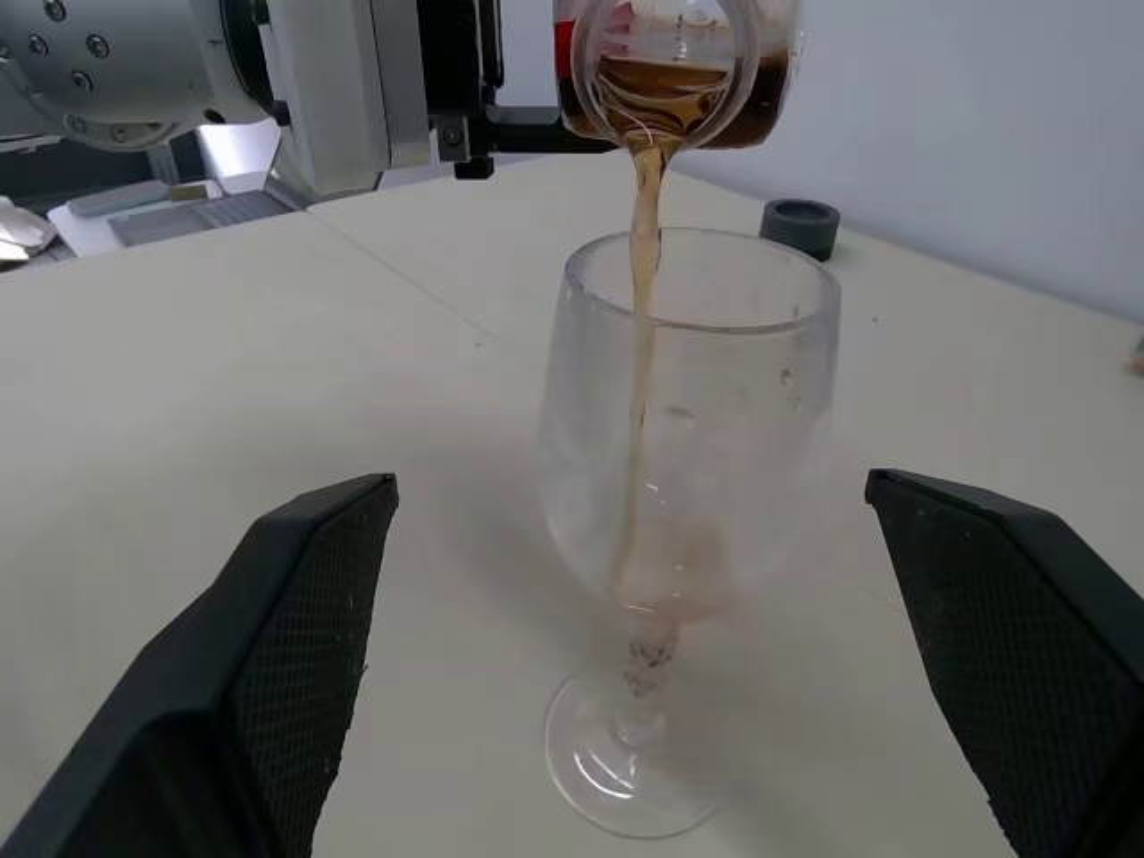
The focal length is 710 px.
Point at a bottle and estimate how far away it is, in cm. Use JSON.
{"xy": [698, 72], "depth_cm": 17.0}
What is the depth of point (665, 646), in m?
0.219
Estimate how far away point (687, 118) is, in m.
0.173
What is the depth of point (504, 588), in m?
0.300
